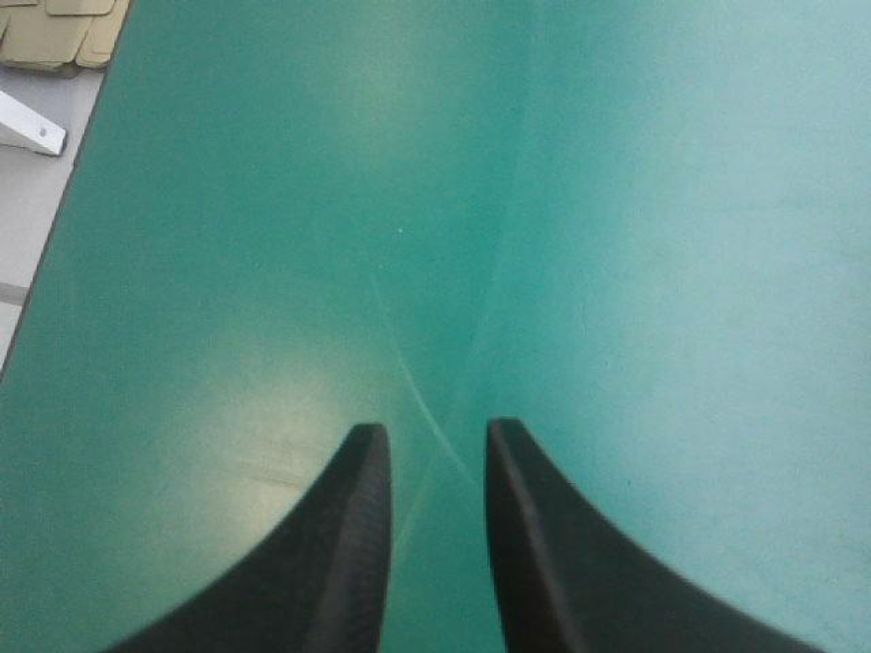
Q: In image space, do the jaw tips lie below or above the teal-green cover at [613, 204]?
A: The jaw tips appear below the teal-green cover at [613, 204] in the photo.
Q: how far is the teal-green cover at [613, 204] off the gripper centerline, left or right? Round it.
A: It's 7 cm right.
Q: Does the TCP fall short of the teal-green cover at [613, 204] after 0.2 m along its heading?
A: Nope
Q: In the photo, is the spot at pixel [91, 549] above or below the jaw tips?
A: The spot at pixel [91, 549] appears below the jaw tips in the photo.
